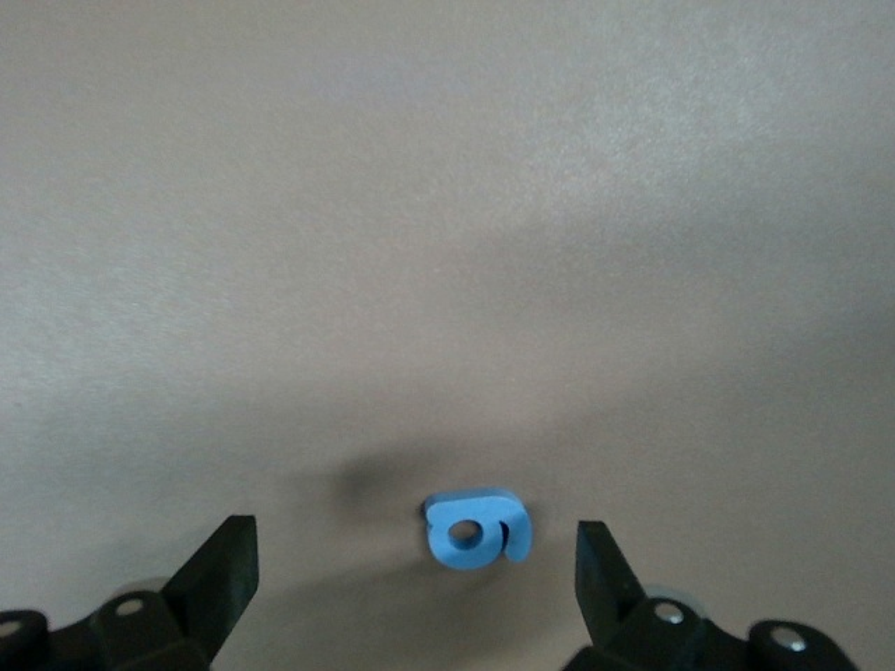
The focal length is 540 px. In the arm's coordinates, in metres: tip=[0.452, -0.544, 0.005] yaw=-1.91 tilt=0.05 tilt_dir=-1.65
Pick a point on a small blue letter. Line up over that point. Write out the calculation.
Small blue letter: at (498, 510)
Going straight down, the gripper lands at: (418, 527)
Gap right in the picture ≈ 0.026 m
Gap up in the picture ≈ 0.008 m
Picture right, in the arm's axes = (cos(yaw), sin(yaw)) = (cos(-1.91), sin(-1.91)) = (-0.333, -0.943)
Picture up, in the arm's axes = (-sin(yaw), cos(yaw)) = (0.943, -0.333)
Move = gap right * picture right + gap up * picture up = 0.026 * (-0.333, -0.943) + 0.008 * (0.943, -0.333) = (-0.001, -0.027) m
New position = tip + move = (0.452, -0.544) + (-0.001, -0.027) = (0.451, -0.571) m
Distance to move = sqrt((-0.001)^2 + (-0.027)^2) = 0.027 m
Lined up to begin with (within 0.02 m)? 0.027 >= 0.02, so no
